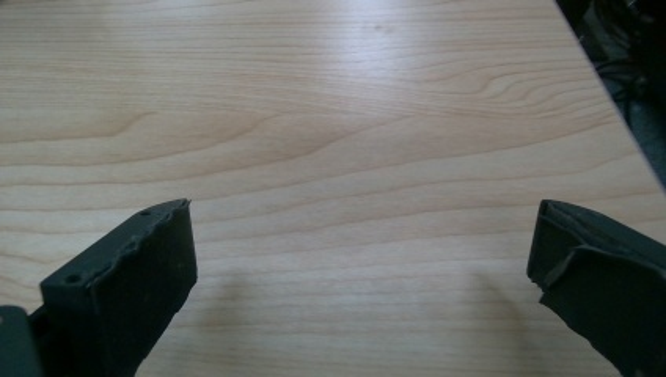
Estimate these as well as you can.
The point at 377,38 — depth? 16.8 cm
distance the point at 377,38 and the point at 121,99 12.1 cm
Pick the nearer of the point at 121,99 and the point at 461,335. The point at 461,335
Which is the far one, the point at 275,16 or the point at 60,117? The point at 275,16
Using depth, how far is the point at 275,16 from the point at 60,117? 11.1 cm
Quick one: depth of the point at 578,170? 12.6 cm
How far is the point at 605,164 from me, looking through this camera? 12.7 cm
